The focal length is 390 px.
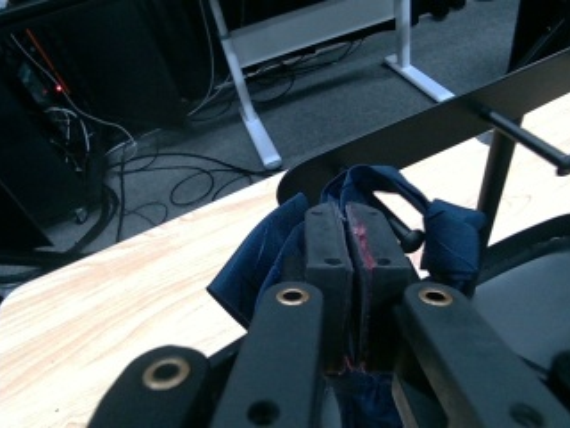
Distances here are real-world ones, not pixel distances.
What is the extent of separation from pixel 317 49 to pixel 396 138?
196.7 centimetres

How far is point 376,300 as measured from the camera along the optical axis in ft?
0.257

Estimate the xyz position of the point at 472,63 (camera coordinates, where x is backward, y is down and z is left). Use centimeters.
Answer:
(-168.6, -67.5, -84.3)

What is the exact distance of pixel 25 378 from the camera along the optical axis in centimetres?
33.4

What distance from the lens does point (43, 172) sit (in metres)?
1.303

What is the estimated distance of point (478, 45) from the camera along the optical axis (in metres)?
1.776

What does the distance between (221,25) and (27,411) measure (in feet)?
4.486

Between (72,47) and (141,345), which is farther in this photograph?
(72,47)

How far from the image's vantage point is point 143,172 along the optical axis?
1615 mm

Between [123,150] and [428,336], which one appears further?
[123,150]

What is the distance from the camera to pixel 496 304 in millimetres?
281

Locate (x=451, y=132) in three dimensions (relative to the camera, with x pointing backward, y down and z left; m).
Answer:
(-0.151, -0.032, -0.067)

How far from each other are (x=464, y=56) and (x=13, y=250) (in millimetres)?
1924

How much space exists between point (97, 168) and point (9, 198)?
47.4cm

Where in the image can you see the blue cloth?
[449,236]

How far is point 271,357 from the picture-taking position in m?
0.056

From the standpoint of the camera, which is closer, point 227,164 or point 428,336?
point 428,336

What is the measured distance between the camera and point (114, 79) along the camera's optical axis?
1.538 m
